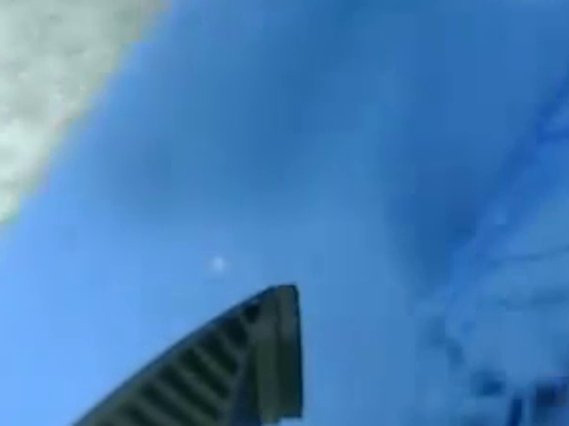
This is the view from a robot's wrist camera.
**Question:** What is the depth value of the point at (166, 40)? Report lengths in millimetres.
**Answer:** roughly 150 millimetres

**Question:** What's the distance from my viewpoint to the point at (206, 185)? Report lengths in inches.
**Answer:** roughly 6.0 inches

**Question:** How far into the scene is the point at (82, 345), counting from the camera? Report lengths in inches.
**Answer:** roughly 6.4 inches

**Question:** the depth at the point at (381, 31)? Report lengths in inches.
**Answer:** roughly 5.3 inches

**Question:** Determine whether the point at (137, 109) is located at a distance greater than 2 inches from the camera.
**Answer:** yes

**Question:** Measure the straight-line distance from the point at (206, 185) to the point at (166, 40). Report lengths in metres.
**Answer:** roughly 0.026 metres

